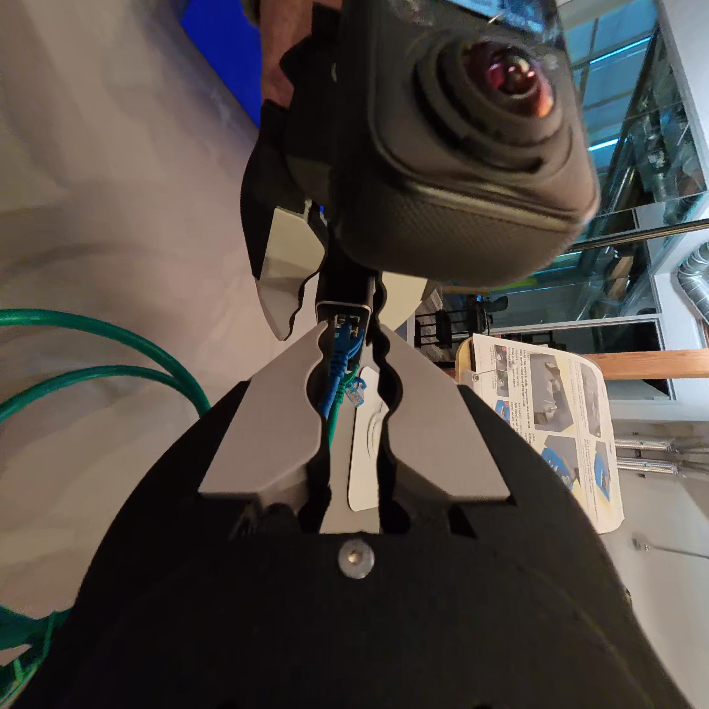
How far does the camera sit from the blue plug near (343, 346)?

Somewhere near 5.8 inches.

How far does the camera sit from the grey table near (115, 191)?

Somewhere near 7.7 inches.

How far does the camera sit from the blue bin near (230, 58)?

Somewhere near 10.0 inches.

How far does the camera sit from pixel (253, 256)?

Somewhere near 5.6 inches.

